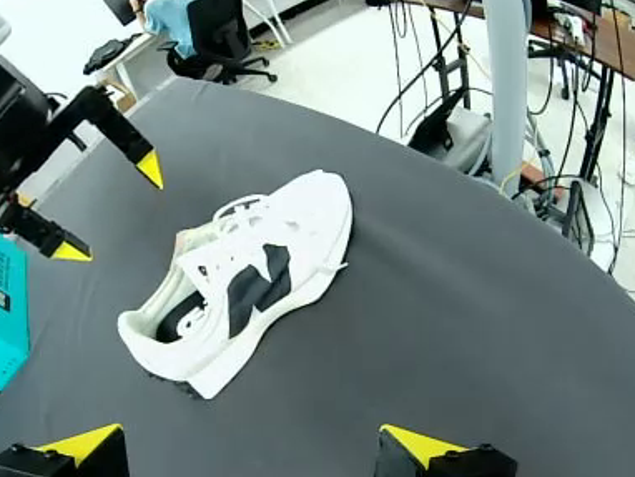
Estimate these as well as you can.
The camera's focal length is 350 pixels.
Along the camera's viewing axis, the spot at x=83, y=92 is 192 millimetres out.
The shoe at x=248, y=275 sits 321 millimetres from the camera.
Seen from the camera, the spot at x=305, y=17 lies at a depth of 3345 millimetres.
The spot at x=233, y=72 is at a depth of 2491 millimetres.
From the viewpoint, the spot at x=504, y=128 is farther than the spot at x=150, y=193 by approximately 156 millimetres.
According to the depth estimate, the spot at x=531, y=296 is 297 millimetres from the camera.
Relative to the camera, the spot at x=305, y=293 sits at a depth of 354 millimetres.
